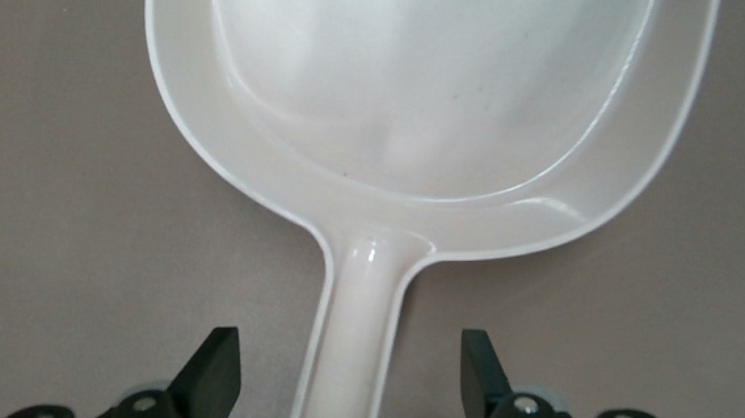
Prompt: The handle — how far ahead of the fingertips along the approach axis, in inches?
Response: About 1.1 inches.

